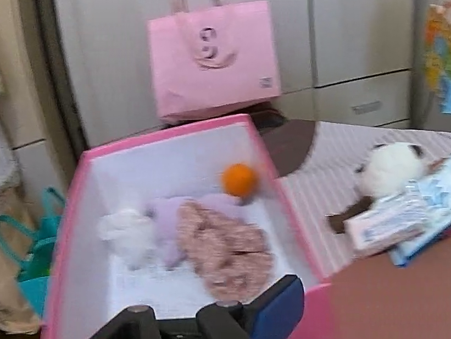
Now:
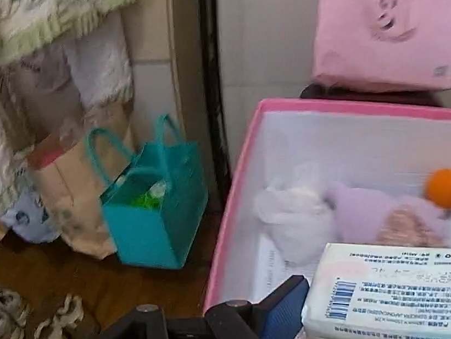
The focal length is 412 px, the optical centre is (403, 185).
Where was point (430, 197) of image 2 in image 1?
[227, 190]
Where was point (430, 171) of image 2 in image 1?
[224, 169]
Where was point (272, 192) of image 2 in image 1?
[106, 218]
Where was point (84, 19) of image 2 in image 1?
out of view
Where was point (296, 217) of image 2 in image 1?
[125, 230]
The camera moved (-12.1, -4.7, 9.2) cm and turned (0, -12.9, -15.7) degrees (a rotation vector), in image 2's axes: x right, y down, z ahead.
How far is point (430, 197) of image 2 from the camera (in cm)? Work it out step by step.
In image 1: (227, 190)
Lens distortion: too large to triangulate
Depth: about 39.7 cm
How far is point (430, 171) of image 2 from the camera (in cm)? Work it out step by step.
In image 1: (224, 169)
Lens distortion: too large to triangulate
Depth: about 40.3 cm
